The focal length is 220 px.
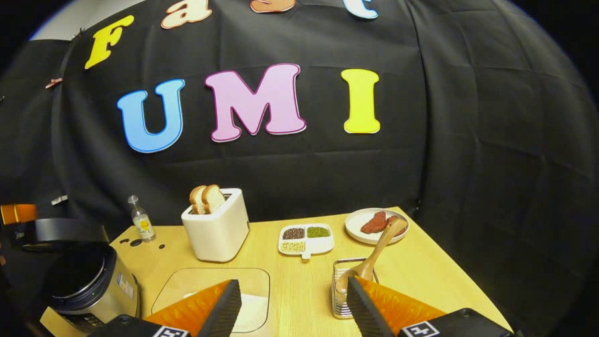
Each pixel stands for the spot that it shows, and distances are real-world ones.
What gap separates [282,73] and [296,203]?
60.2 cm

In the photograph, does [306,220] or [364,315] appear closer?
[364,315]

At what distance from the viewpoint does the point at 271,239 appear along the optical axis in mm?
646

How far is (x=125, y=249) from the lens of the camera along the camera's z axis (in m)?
0.571

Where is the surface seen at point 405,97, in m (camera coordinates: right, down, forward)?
(0.492, -0.383, 0.876)

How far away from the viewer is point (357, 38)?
0.784m

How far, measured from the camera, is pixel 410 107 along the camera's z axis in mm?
890

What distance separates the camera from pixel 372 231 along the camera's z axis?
24.63 inches

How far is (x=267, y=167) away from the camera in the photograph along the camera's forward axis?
84.3cm

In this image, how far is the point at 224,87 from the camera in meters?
0.742

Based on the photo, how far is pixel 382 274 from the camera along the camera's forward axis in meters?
0.428

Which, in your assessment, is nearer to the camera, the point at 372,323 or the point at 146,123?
the point at 372,323

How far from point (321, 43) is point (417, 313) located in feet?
3.200

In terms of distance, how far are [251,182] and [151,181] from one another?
0.453 meters

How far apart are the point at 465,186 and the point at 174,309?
109.5 cm

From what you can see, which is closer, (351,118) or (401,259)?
(401,259)

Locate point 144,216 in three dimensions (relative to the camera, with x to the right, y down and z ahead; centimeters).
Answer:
(-57.3, 19.0, 63.0)

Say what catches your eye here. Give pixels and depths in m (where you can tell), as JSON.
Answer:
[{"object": "clear rice tray", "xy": [249, 310]}, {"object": "wire chopstick holder", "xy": [342, 290]}, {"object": "cooker", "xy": [92, 283]}, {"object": "wooden spoon", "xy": [376, 255], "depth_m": 0.345}, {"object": "small bottle", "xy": [140, 220], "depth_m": 0.612}, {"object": "lid", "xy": [54, 232]}]
